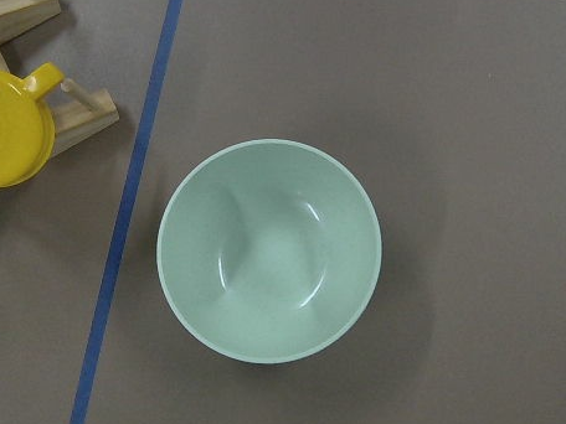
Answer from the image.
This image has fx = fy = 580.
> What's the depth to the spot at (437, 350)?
37.7 cm
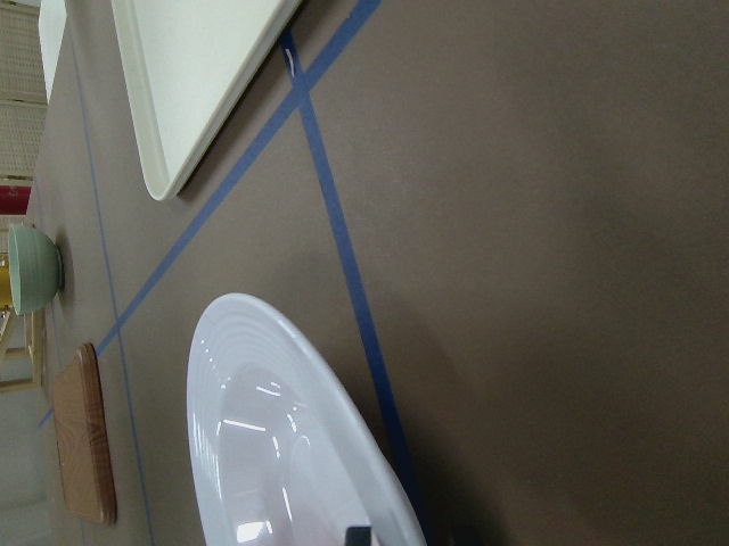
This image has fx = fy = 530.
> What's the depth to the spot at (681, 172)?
12.2 cm
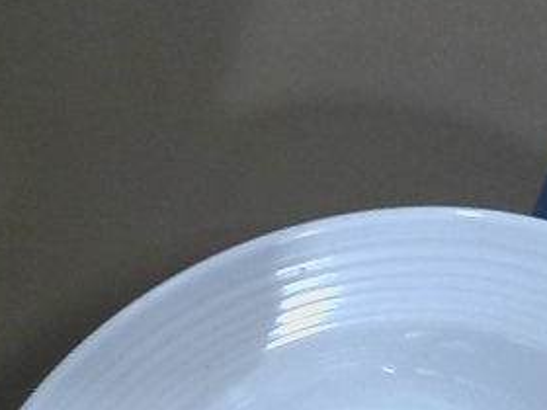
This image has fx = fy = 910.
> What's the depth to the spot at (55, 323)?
22.4 cm
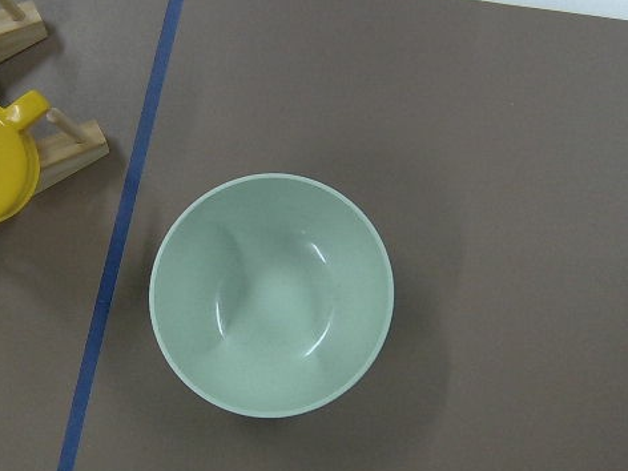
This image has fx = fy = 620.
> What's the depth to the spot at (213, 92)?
42.2 cm
